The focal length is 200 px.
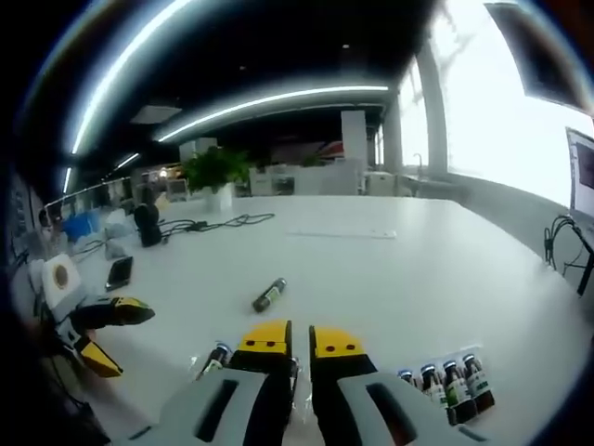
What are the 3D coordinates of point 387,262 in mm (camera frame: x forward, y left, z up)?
(354, -154, -61)

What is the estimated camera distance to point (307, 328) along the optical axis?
8.48 inches

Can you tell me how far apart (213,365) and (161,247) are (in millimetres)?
495

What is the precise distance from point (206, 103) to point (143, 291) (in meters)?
4.791

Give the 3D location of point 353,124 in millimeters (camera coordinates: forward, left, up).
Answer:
(5118, -1351, 3114)

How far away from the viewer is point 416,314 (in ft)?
0.698

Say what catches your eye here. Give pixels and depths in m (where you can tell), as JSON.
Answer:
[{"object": "potted plant", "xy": [215, 171], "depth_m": 0.803}, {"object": "thin medicine bottle", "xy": [295, 370]}, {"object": "loose bottle", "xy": [215, 357], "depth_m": 0.154}, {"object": "white table", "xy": [390, 269], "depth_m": 0.328}]

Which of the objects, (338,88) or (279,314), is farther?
(338,88)

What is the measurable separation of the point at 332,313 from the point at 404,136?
14.524ft

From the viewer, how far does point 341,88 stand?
3504 mm

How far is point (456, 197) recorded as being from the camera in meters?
1.347

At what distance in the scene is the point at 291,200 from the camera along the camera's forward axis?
3.488ft

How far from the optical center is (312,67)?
2.851m

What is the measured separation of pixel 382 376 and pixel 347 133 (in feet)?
19.746

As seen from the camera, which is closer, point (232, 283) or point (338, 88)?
point (232, 283)

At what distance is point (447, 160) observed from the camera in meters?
1.634

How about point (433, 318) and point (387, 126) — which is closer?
point (433, 318)

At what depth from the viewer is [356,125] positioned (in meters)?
5.114
